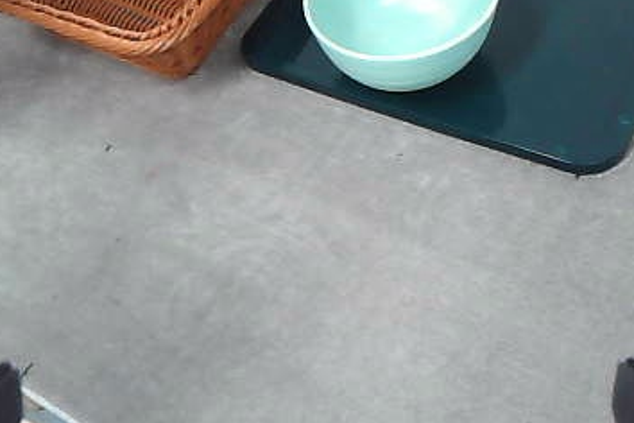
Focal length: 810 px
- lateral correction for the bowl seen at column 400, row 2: right
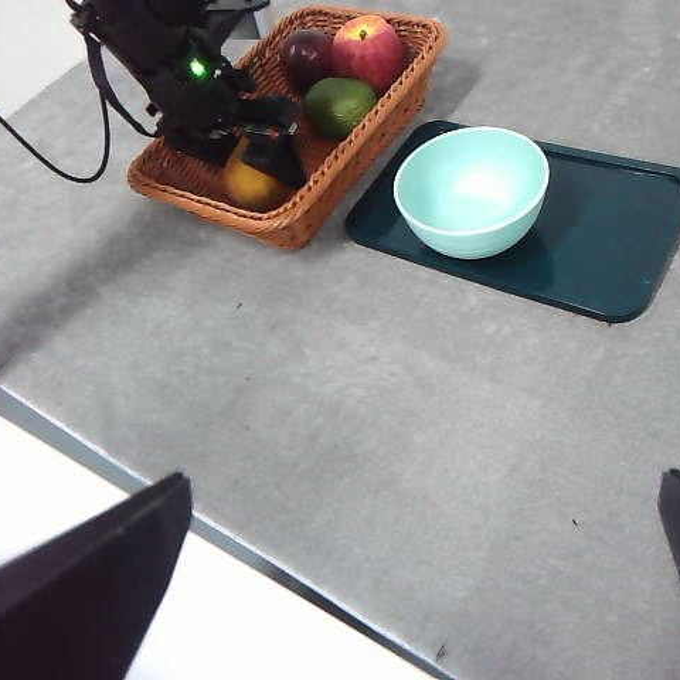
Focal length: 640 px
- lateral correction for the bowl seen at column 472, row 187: right
